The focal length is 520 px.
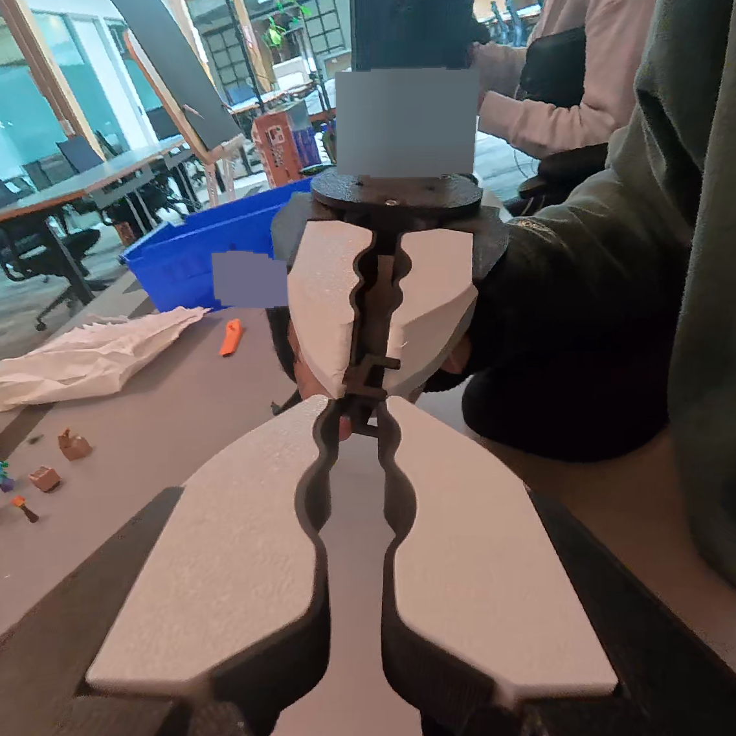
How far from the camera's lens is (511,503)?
0.089 m

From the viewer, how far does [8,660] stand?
59mm

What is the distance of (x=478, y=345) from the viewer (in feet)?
1.051

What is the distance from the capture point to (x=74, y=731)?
2.04 inches

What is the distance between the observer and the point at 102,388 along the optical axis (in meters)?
0.555

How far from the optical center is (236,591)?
0.230 feet

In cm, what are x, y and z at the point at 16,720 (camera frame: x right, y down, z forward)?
(-3.9, 4.0, 5.3)

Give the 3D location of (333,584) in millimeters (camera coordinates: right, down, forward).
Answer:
(-18, 120, 266)

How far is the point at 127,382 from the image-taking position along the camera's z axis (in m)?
0.589

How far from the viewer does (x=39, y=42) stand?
477.3cm

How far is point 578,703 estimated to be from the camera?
0.186ft

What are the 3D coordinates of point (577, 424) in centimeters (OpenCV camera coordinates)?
(12.3, 3.7, 30.5)
